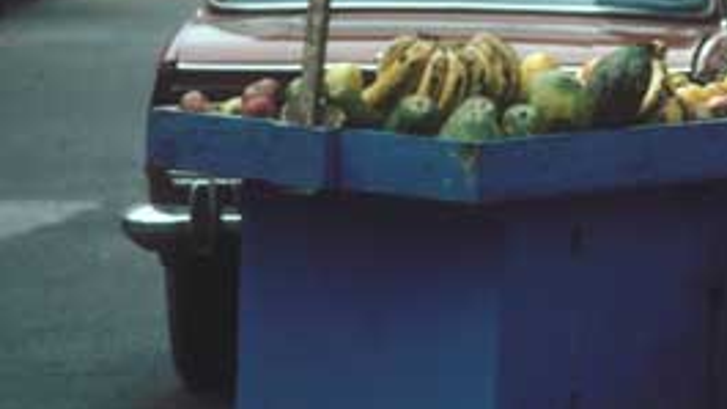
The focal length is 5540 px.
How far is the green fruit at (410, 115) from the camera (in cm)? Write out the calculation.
Edges: (386, 117), (441, 117)
Physical size ≈ 9.8 cm
Size in the image = 441 − 386 = 55 px
Depth = focal length × physical size ÷ size in the image = 5540 × 9.8 ÷ 55 = 987.1 cm
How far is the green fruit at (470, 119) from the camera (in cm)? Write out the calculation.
Edges: (438, 131), (502, 131)
Physical size ≈ 11.2 cm
Size in the image = 502 − 438 = 64 px
Depth = focal length × physical size ÷ size in the image = 5540 × 11.2 ÷ 64 = 969.5 cm
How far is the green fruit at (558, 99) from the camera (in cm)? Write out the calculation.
Edges: (558, 66), (558, 131)
Physical size ≈ 11.6 cm
Size in the image = 131 − 66 = 65 px
Depth = focal length × physical size ÷ size in the image = 5540 × 11.6 ÷ 65 = 988.7 cm
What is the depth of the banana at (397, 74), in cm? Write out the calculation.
Edges: (417, 37), (376, 110)
Physical size ≈ 15.4 cm
Size in the image = √((417 − 376)² + (110 − 37)²) = 84 px
Depth = focal length × physical size ÷ size in the image = 5540 × 15.4 ÷ 84 = 1015.7 cm
